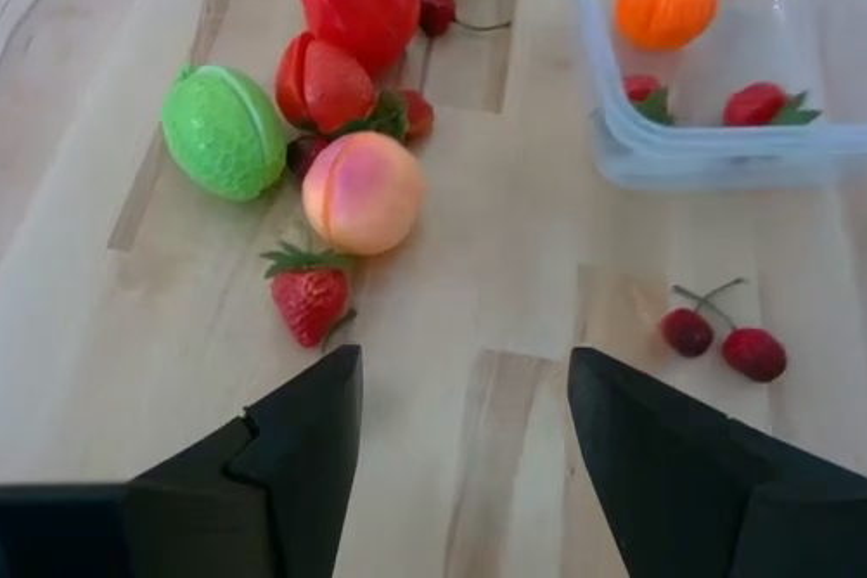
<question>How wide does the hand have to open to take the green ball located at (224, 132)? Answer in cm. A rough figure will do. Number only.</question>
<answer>6</answer>
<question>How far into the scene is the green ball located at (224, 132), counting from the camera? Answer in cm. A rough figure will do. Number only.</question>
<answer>24</answer>
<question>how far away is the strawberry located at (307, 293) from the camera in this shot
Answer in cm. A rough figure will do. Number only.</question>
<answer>23</answer>
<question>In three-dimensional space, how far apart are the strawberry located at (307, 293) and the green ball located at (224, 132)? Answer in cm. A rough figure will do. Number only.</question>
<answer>8</answer>
